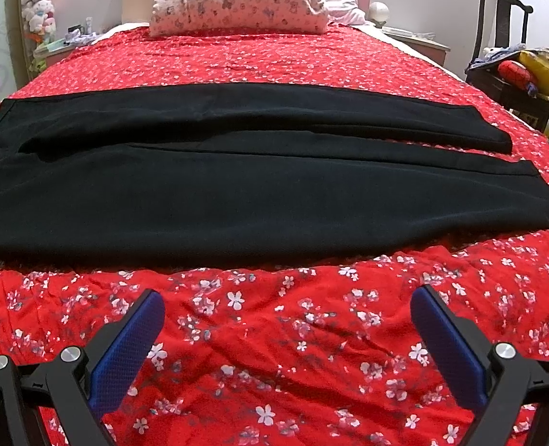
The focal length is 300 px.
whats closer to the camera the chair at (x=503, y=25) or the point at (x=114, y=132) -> the point at (x=114, y=132)
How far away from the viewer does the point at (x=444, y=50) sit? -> 135.1 centimeters
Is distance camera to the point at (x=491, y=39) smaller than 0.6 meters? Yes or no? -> no
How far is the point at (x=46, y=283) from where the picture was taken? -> 14.7 centimeters
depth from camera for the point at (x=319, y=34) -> 96.0 centimeters
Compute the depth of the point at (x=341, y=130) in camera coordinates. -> 32.4 centimeters
